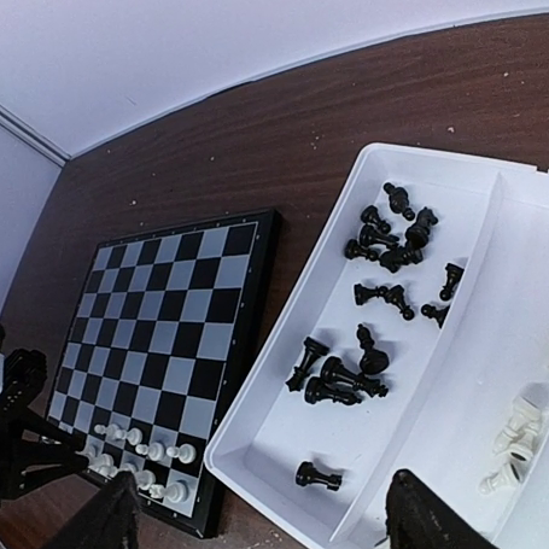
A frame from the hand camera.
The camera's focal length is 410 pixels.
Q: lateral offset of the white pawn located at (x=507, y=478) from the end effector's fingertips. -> With respect to the gripper tips, the lateral displacement of the white pawn located at (x=507, y=478) is 14 cm to the right.
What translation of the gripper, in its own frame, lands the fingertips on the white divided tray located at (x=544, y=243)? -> Your fingertips get to the white divided tray if you move the hand 19 cm to the right, 2 cm up and 16 cm forward.
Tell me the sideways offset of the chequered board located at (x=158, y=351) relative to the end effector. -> To line the gripper up with the chequered board, it needs to move 9 cm to the left.
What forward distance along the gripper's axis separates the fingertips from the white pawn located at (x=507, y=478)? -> Measured along the approach axis, the fingertips are short of the white pawn located at (x=507, y=478) by 6 cm.
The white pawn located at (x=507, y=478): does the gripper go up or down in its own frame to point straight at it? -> In the gripper's own frame, the vertical direction toward the white pawn located at (x=507, y=478) is down.
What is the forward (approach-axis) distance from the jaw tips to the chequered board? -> Ignoring sideways offset, the chequered board is ahead of the fingertips along the tool axis by 25 cm.
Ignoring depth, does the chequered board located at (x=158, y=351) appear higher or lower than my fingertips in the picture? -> The chequered board located at (x=158, y=351) is higher in the picture.
